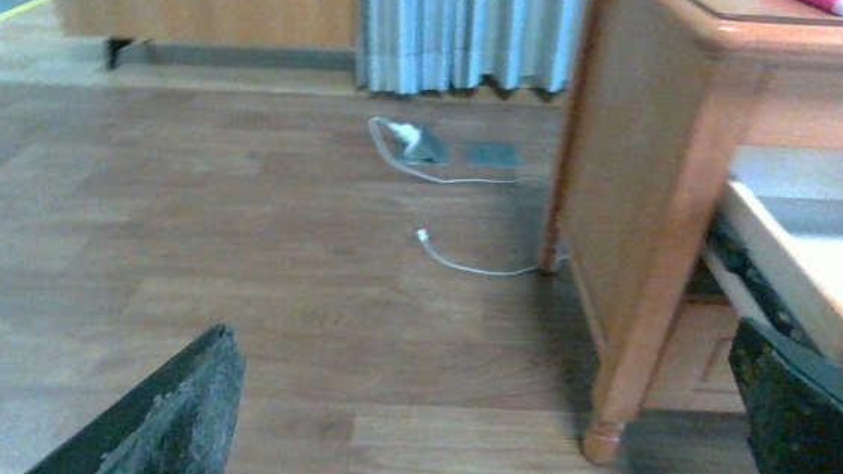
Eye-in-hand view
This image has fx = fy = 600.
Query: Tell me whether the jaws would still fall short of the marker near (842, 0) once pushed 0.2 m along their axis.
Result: Yes
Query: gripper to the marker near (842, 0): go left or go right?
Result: right
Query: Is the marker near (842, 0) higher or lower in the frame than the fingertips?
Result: Higher
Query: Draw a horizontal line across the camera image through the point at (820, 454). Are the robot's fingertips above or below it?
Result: Above
